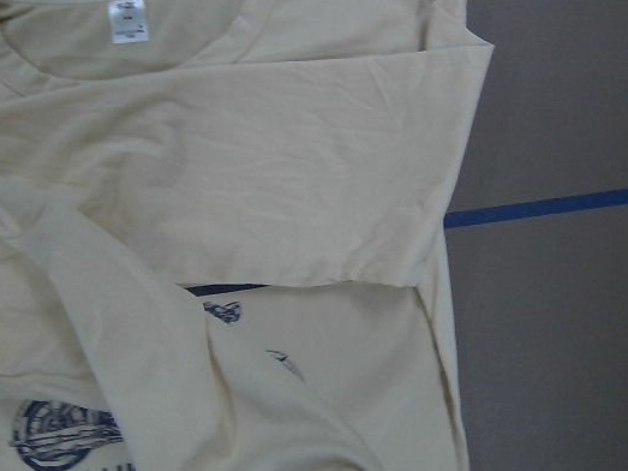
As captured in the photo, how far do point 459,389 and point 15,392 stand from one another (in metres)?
0.267

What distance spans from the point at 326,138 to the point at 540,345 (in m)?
0.196

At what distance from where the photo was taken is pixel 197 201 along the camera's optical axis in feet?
1.146

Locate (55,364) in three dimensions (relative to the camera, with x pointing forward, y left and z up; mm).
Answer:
(323, 145, -72)

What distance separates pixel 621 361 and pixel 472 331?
105 millimetres

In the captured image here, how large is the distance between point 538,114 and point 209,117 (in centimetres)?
21.1

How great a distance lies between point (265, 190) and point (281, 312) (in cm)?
7.7

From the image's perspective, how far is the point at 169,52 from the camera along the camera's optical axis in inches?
13.54

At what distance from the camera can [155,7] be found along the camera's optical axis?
0.342m

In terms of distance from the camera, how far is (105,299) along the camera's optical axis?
26.4cm

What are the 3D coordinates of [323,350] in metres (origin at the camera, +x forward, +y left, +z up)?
(0.354, -0.006, -0.072)

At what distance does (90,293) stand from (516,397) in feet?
0.884

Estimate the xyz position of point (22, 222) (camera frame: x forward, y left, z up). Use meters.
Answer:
(0.307, 0.156, 0.007)

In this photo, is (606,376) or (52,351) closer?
(52,351)

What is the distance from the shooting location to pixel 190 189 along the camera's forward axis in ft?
1.145

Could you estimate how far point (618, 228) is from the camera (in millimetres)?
362

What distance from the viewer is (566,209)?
36.0 cm

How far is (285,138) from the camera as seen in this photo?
350 millimetres

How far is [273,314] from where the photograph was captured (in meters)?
0.351
